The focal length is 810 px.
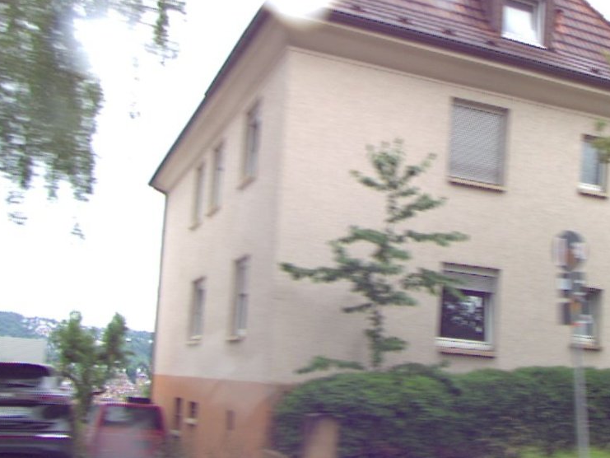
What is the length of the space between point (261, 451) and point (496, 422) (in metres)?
3.72

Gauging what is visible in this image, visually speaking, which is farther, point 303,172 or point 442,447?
point 303,172

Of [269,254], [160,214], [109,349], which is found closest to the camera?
[269,254]

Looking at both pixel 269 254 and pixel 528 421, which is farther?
pixel 269 254

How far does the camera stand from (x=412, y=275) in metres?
13.0

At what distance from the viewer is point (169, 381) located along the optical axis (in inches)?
867

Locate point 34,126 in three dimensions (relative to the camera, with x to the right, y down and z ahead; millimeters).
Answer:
(-3012, -1070, 9488)

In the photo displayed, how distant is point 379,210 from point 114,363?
19.0 m

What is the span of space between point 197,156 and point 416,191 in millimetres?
8382

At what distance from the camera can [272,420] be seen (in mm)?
12711

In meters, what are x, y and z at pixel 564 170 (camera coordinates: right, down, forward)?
(5.13, -1.12, 16.01)

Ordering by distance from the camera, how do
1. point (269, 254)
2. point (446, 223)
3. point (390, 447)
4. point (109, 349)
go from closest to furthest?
1. point (390, 447)
2. point (269, 254)
3. point (446, 223)
4. point (109, 349)

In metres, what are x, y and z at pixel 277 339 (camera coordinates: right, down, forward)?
(-0.47, 1.81, 13.69)

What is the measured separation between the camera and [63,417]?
33.1ft

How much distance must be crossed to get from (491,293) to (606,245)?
9.20ft

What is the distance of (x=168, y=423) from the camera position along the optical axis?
845 inches

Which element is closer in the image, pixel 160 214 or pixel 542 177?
pixel 542 177

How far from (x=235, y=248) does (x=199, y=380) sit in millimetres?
3565

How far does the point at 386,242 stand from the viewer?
12.6 meters

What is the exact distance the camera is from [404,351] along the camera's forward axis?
47.4ft

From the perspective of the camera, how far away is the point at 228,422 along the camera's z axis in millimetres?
15340

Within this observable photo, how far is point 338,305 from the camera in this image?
43.5ft

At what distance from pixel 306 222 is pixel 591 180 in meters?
6.26
